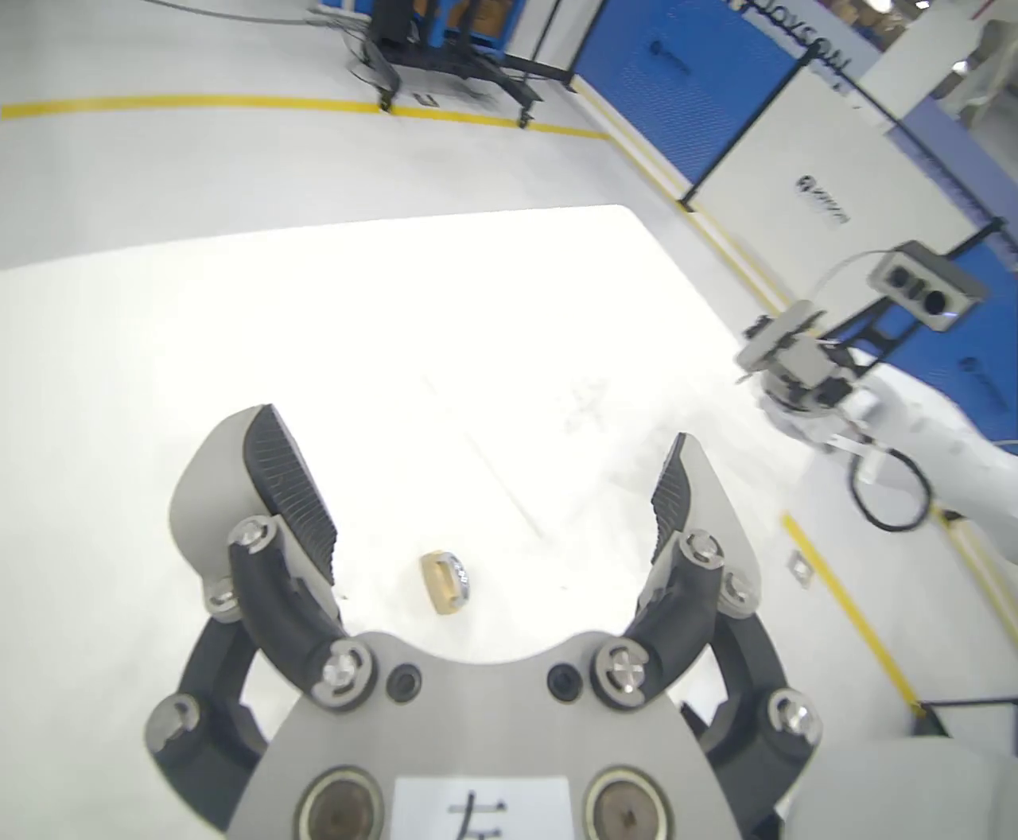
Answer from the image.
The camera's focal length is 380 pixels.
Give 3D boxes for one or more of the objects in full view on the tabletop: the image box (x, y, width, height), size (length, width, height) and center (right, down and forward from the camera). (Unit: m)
small yellow block: [421, 551, 48, 64]; [0.043, 0.013, 0.064]; [-0.048, 0.117, 0.270] m

